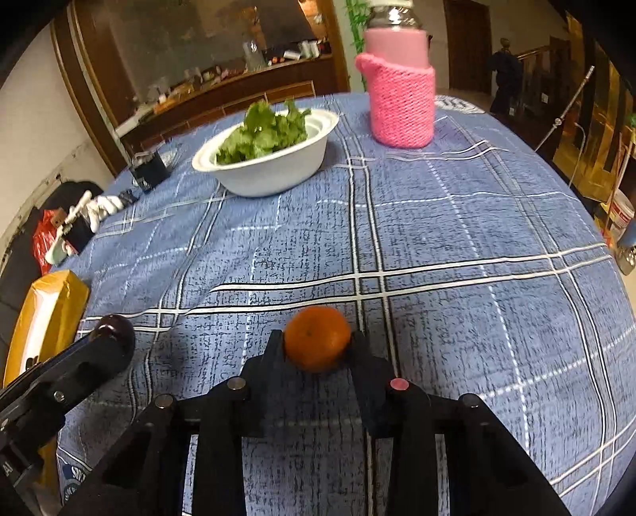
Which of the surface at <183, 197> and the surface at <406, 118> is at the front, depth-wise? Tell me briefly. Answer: Closer: the surface at <406, 118>
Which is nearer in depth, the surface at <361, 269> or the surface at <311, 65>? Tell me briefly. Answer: The surface at <361, 269>, it seems.
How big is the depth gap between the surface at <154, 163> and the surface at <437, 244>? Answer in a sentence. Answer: My estimate is 14.7 cm.
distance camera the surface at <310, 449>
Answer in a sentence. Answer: It's roughly 9.6 cm from the lens.
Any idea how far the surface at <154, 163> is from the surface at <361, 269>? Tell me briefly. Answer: Roughly 36.6 cm.
